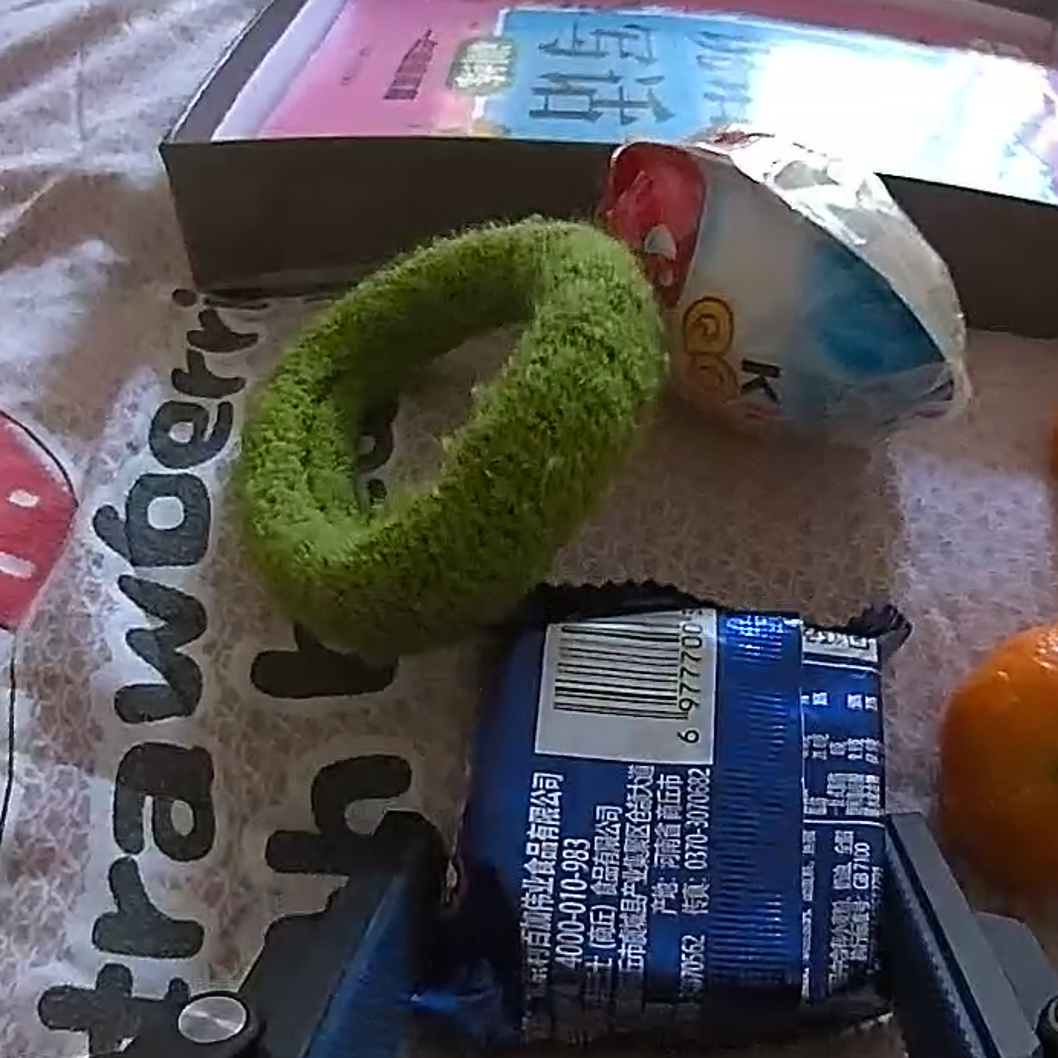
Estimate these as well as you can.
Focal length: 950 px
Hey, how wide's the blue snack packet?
0.051 metres.
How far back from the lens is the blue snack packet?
0.106 metres.
